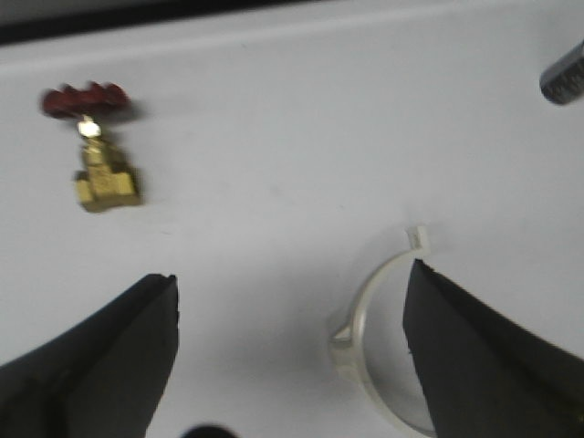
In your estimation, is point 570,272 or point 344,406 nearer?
point 344,406

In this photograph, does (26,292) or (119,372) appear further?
(26,292)

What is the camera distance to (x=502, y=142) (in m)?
0.323

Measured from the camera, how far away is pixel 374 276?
0.290 meters

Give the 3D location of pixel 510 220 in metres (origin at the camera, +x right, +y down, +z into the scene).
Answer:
(0.150, 0.015, 0.311)

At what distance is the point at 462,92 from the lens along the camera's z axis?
328 millimetres

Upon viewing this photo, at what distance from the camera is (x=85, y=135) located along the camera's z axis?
0.272m

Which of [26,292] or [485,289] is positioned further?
[485,289]

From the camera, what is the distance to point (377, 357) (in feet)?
0.938

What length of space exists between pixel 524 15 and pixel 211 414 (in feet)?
1.181

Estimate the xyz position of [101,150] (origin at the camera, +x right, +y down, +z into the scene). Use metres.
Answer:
(-0.117, -0.030, 0.275)

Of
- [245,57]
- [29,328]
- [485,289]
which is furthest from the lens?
[245,57]

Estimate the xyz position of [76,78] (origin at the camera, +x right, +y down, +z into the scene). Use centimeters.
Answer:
(-14.7, -8.1, 30.5)

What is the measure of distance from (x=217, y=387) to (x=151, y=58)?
0.730 ft

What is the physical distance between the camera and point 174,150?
0.304m

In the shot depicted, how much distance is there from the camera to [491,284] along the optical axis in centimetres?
30.1

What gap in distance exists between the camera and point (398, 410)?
0.916 ft

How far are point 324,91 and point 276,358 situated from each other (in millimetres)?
184

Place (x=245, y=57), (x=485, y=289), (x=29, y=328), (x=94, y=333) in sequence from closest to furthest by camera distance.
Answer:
(x=94, y=333) < (x=29, y=328) < (x=485, y=289) < (x=245, y=57)

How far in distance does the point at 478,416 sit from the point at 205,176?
24.5 centimetres

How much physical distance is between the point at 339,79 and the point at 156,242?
0.559 feet

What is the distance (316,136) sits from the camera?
0.314 m

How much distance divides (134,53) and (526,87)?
28.4cm
